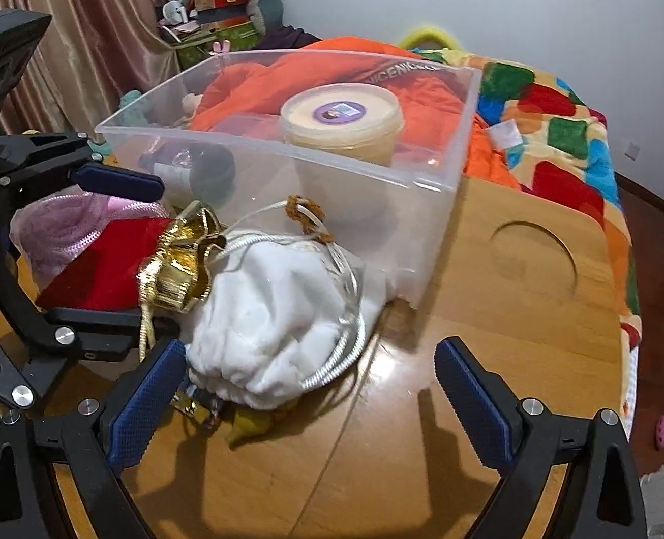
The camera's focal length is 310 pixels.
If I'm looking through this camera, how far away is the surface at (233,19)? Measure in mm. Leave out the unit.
1276
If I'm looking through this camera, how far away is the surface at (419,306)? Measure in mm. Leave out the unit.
161
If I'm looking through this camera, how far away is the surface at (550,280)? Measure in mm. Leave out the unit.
164
